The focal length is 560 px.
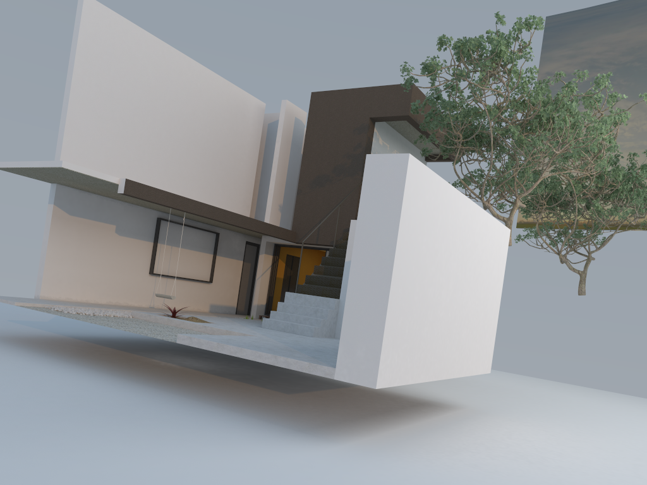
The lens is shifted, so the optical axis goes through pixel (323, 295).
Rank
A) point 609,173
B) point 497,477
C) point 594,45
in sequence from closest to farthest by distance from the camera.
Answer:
point 497,477 → point 609,173 → point 594,45

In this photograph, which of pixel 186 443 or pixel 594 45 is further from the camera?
pixel 594 45

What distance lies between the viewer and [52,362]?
26.2 feet

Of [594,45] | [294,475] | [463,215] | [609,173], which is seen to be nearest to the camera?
[294,475]

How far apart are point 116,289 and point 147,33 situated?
5432 mm

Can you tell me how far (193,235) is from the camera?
13.5 m

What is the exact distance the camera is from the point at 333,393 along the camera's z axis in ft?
28.7

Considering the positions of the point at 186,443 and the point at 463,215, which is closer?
the point at 186,443

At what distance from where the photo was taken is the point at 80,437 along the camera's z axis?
4.71m

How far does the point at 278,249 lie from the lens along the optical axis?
15.0 m

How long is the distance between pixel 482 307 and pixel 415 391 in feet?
8.84

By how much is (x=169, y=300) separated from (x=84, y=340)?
8.77ft

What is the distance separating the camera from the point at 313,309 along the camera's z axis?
10331 millimetres

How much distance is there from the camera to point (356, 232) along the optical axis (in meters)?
5.77

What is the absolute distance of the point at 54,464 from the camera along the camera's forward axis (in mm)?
3995

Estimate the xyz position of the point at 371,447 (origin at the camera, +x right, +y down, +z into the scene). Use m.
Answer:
(0.50, 1.57, 5.76)

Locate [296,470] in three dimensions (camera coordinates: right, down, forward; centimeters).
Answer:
(-22, 146, 464)

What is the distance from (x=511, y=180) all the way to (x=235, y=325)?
266 inches

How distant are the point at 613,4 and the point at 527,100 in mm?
15571

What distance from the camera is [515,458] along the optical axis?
620 cm

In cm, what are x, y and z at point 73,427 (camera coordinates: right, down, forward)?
(-223, 118, 497)

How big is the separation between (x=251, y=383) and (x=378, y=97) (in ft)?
25.1
